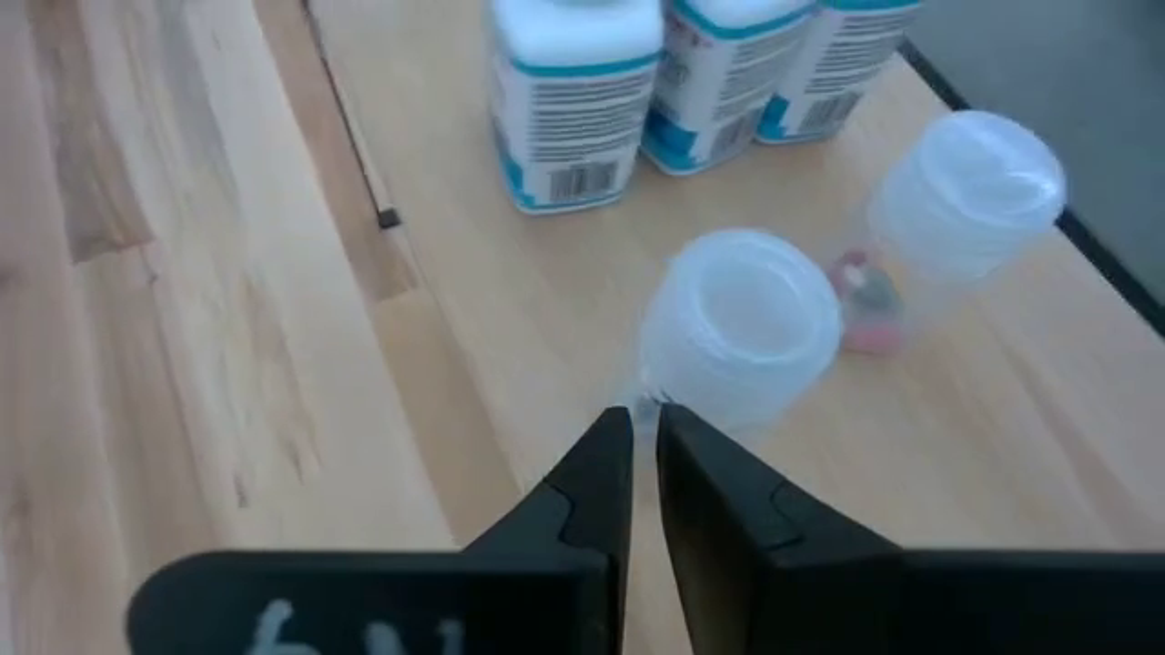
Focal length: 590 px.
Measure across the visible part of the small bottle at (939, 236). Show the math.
Real size ≈ 3.3 cm
Opposite edges: (889, 173), (976, 283)
Size in the image = √((976 - 889)² + (283 - 173)²) = 140 px
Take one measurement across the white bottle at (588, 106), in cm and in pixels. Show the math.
Real size ≈ 4.0 cm
Opposite edges: (492, 106), (647, 106)
Size in the image = 647 - 492 = 155 px
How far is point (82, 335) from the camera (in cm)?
29.8
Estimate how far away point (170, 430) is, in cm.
28.2
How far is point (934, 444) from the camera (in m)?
0.16
